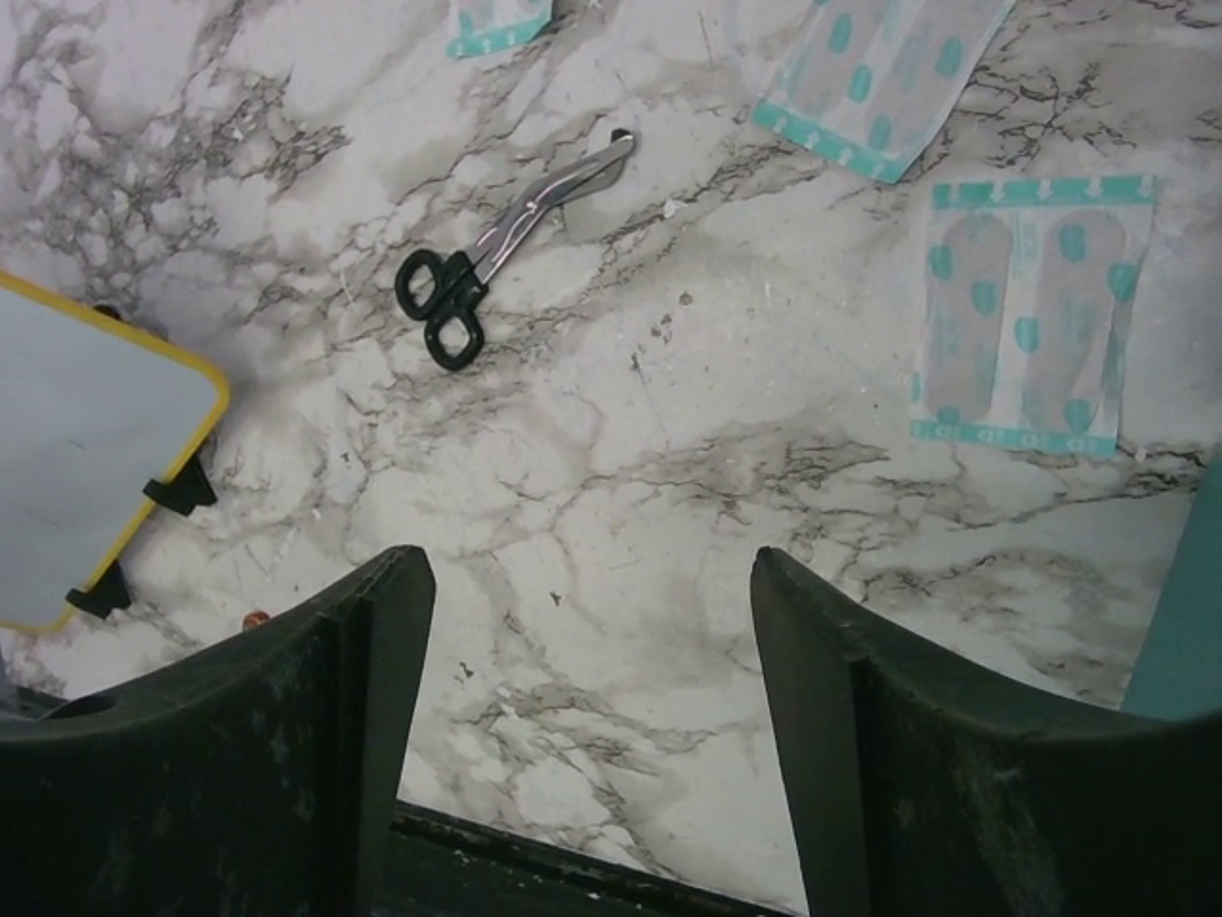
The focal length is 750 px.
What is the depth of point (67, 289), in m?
0.540
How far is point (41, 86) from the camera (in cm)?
51.5
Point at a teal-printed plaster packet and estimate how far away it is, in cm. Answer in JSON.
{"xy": [1033, 258], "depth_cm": 24.5}
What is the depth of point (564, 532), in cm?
35.7
